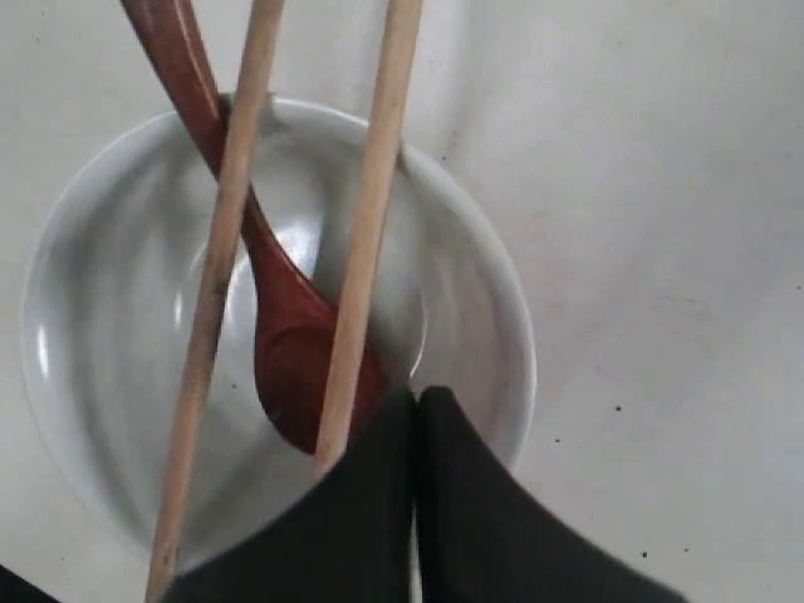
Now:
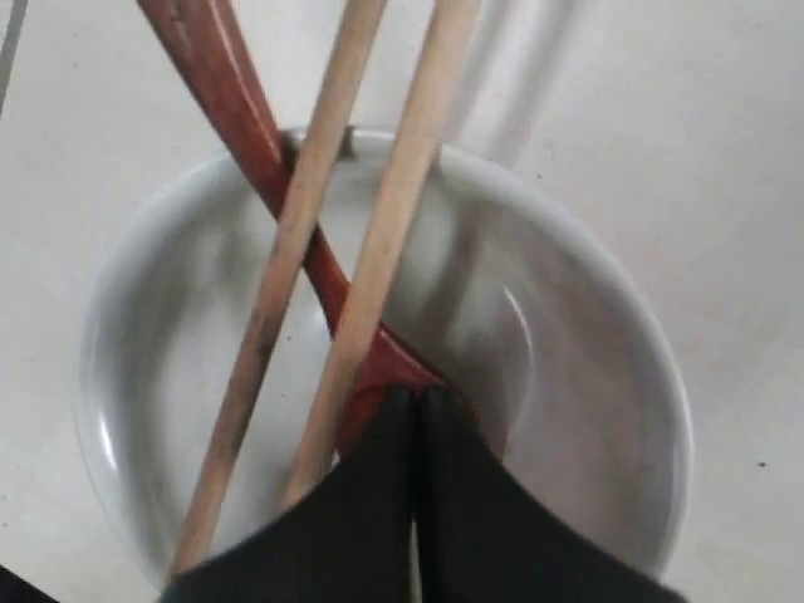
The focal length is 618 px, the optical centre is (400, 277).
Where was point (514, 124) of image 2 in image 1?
[421, 113]
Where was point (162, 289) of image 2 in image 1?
[106, 232]
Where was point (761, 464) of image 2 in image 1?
[618, 408]
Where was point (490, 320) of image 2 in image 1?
[398, 281]
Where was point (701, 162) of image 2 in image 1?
[570, 152]
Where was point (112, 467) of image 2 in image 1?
[50, 389]
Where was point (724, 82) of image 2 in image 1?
[587, 87]
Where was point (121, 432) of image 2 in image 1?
[61, 358]
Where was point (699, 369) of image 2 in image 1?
[567, 326]
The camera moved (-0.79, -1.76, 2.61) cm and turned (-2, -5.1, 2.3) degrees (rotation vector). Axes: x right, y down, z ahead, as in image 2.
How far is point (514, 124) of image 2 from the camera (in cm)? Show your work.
Same point in image 1: (421, 113)
Lens distortion: small
With the camera's turn undone = (421, 113) rotated by (2, 5.1, -2.3) degrees = (470, 87)
Disparity in x = 470 - 514 = -44 px
Pixels from centre = 470 - 400 = 70 px
Depth = (focal length * move right - pixels from centre * move ahead) / disparity = (618 * (-0.79) - 70 * 2.61) / (-44) = (-488.22 - 182.7) / (-44) = -670.92 / (-44) = 15.2 cm
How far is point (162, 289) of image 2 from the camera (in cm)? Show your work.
Same point in image 1: (106, 232)
Lens distortion: small
With the camera's turn undone = (106, 232) rotated by (2, 5.1, -2.3) degrees = (168, 223)
Disparity in y = 223 - 289 = -66 px
Pixels from centre = 223 - 277 = -54 px
Depth = (focal length * move down - pixels from centre * move ahead) / disparity = (618 * (-1.76) - (-54) * 2.61) / (-66) = (-1087.68 - (-140.94)) / (-66) = -946.74 / (-66) = 14.3 cm
